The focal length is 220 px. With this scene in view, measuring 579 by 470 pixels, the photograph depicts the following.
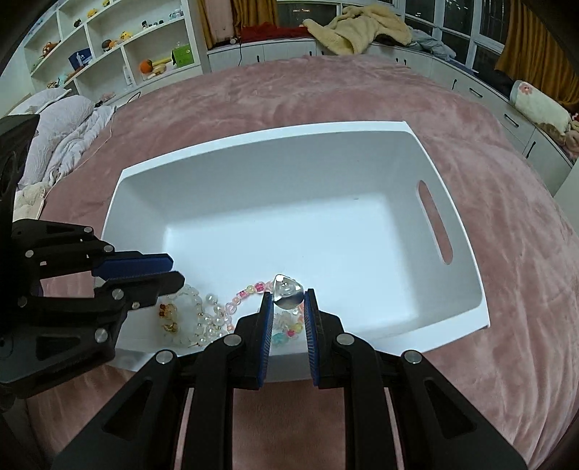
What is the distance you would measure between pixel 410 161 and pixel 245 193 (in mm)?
168

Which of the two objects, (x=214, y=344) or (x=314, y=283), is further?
(x=314, y=283)

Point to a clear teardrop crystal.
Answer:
[288,289]

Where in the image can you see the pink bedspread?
(507, 253)

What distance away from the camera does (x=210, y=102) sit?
0.503 metres

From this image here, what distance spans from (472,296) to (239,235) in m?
0.228

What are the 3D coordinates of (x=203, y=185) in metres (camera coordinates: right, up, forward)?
(-0.085, 0.055, 0.204)

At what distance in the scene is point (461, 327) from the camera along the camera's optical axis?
96 millimetres

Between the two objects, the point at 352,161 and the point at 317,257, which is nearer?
the point at 352,161

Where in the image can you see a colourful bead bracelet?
(250, 289)

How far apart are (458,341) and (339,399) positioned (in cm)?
13.5

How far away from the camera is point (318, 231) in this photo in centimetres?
23.8

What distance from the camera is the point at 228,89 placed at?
0.556 m

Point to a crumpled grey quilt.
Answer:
(432, 43)

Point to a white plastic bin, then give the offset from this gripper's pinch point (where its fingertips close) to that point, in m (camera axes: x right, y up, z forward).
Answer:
[253,139], offset (-0.031, 0.120, 0.039)

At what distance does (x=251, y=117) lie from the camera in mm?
340

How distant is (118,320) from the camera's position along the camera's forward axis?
8.1cm

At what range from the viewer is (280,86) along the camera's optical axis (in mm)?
516

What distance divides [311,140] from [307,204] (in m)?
0.089

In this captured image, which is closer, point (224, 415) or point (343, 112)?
point (224, 415)

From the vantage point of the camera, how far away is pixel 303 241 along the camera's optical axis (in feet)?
0.766

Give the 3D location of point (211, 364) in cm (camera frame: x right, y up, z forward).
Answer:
(-2.6, -4.2, 6.3)
